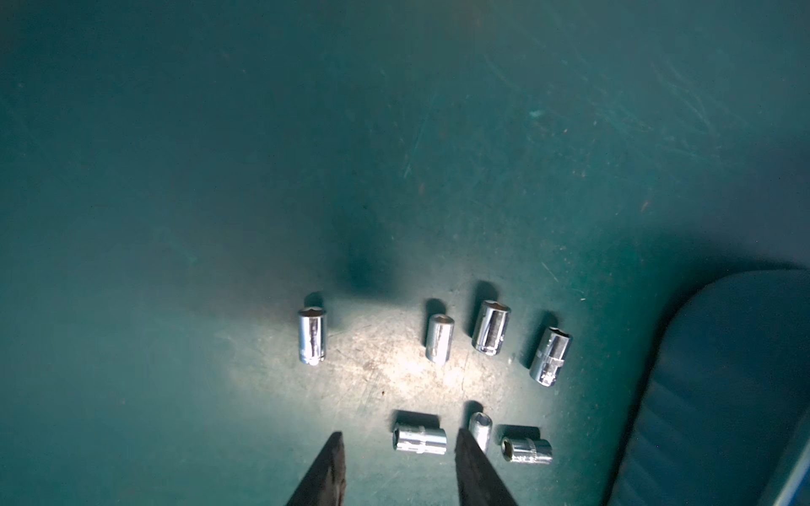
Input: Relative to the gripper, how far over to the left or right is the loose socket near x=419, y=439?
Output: 0.9 centimetres to the right.
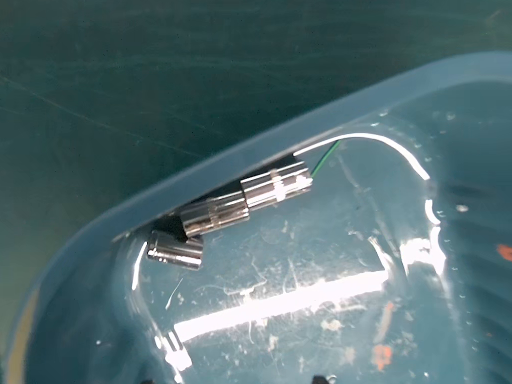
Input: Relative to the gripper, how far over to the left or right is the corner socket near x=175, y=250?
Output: 2.4 centimetres to the left.
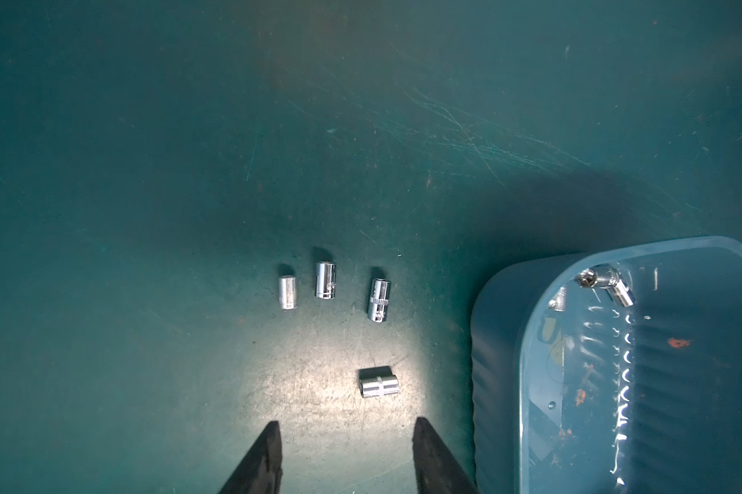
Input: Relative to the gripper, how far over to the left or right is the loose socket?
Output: 2.0 centimetres to the right.
